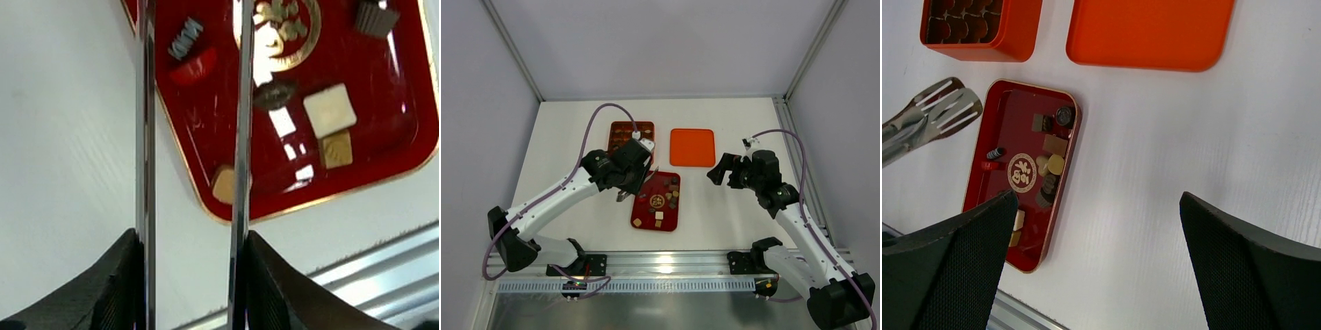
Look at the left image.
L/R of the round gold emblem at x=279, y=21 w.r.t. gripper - Right
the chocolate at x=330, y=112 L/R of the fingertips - Right
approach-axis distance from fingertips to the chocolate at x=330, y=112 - 13.9 centimeters
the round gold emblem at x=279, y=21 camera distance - 28.6 centimeters
